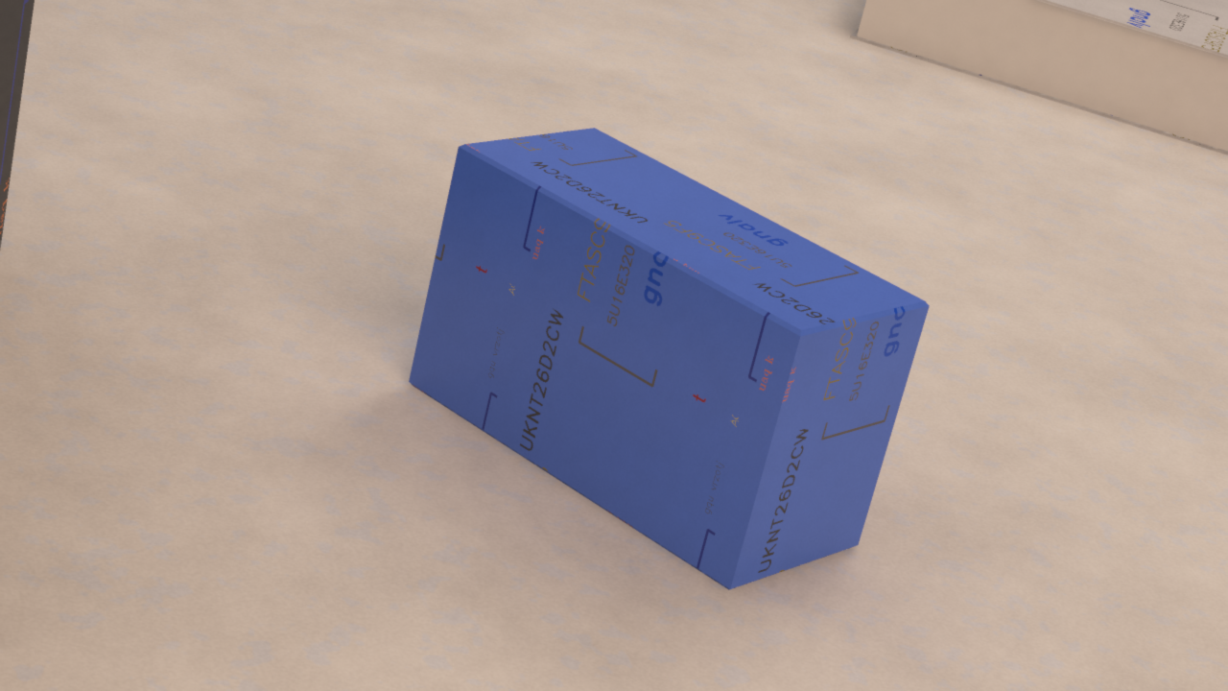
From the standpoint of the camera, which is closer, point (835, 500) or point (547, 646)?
point (547, 646)

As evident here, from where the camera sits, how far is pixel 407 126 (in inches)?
26.56

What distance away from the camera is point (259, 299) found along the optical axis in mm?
548

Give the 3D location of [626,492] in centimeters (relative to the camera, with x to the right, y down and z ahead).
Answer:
(0.3, 2.9, 48.6)

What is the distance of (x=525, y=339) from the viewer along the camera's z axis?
1.637ft

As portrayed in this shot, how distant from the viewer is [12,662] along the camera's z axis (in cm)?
39.7

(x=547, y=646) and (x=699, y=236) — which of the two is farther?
(x=699, y=236)

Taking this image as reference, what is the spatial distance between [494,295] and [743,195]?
19.4 centimetres

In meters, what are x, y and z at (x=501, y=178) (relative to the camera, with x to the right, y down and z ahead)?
(-0.022, -0.033, 0.497)

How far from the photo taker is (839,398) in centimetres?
47.1

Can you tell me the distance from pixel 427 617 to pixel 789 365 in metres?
0.08

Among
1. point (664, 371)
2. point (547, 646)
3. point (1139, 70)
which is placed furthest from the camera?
point (1139, 70)

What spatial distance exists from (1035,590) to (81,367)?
0.20 metres

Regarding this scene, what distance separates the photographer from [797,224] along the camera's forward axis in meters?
0.67

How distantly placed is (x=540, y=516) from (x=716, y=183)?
22.4cm

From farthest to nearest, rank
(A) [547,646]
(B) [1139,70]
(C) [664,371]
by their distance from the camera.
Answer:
(B) [1139,70], (C) [664,371], (A) [547,646]

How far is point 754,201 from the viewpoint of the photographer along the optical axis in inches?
26.88

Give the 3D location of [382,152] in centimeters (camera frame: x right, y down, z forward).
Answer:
(-6.1, -5.1, 65.2)

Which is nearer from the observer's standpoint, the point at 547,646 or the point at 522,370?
the point at 547,646

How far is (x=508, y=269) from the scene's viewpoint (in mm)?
499

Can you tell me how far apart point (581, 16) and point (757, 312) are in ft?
1.21

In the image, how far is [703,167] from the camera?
699mm

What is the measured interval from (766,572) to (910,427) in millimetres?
96
